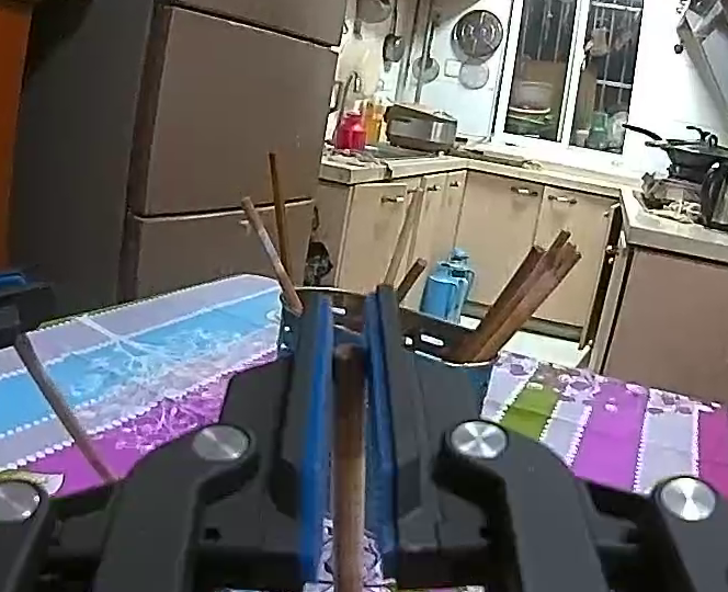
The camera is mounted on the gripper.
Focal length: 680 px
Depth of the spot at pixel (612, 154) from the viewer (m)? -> 3.45
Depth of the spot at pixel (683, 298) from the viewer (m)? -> 1.66
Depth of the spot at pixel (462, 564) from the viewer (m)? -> 0.07
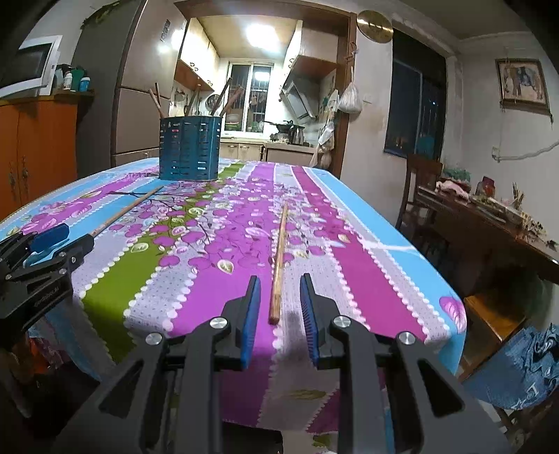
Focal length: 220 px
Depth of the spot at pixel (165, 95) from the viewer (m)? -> 1.08
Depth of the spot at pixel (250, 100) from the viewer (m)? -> 3.22
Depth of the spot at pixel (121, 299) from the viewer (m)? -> 0.11
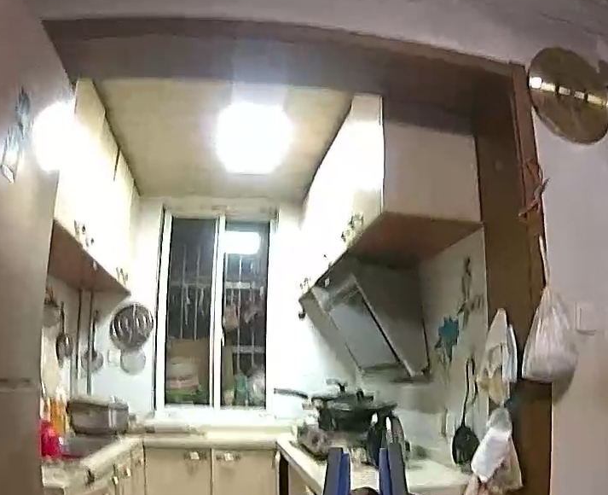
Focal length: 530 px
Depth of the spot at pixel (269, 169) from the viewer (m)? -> 3.12
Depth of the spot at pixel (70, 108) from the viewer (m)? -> 1.17
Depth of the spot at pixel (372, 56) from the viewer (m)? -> 1.54
